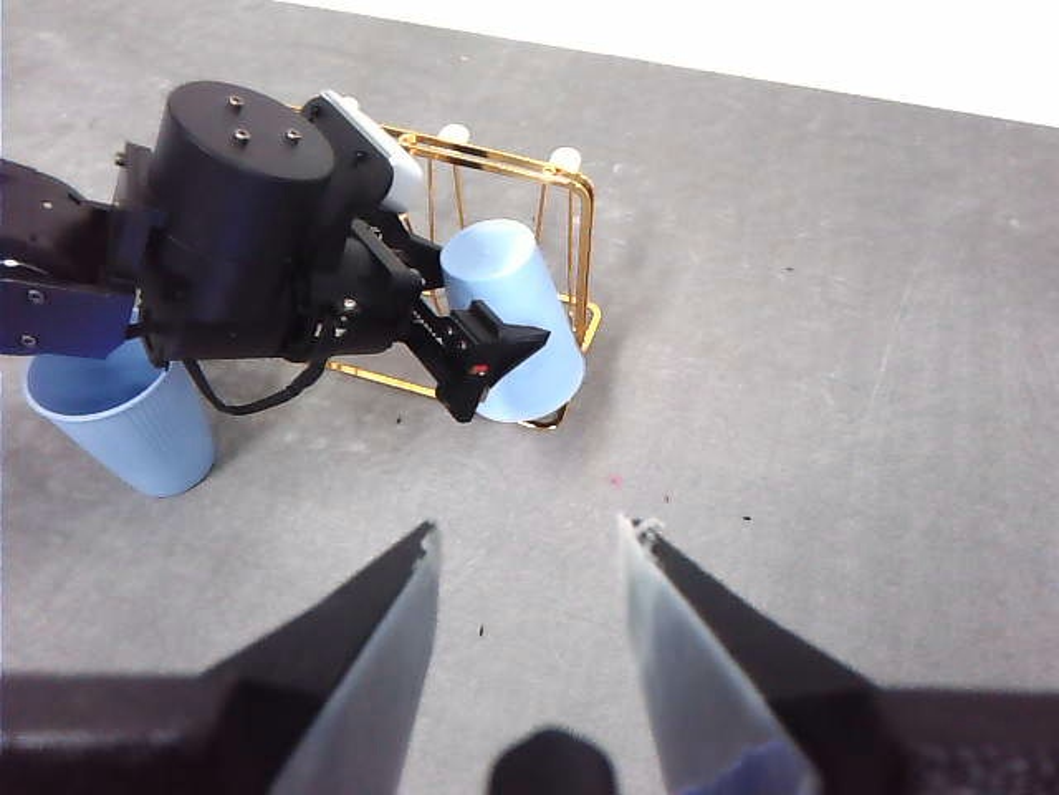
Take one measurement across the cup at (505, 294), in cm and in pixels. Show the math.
Physical size ≈ 11.9 cm
Endpoints: (485, 220), (540, 417)
Apparent size = √((540 - 485)² + (417 - 220)²) = 205 px
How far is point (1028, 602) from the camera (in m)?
0.45
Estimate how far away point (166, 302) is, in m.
0.29
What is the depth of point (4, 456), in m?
0.50
